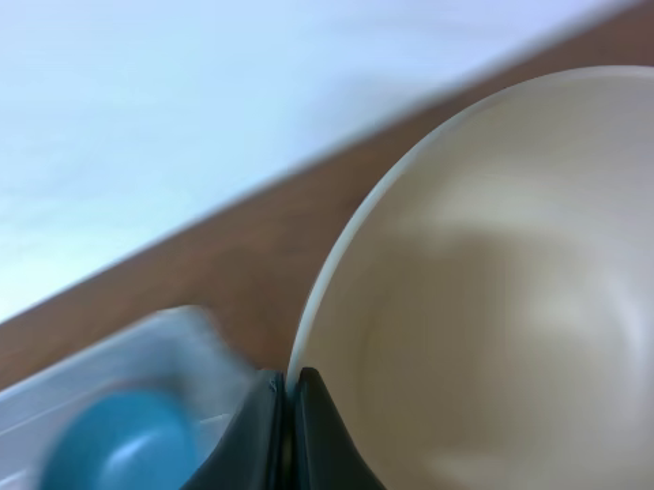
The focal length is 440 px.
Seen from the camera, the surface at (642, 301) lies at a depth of 15.4 centimetres.
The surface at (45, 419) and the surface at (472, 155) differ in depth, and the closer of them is the surface at (472, 155).
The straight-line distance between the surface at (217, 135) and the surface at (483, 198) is 33.4 centimetres.
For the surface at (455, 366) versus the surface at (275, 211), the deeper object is the surface at (275, 211).
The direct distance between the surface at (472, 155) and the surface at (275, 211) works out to 36.0 centimetres.
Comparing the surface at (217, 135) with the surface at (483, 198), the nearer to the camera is the surface at (483, 198).
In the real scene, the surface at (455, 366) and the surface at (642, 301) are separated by 6.4 centimetres, point to point.
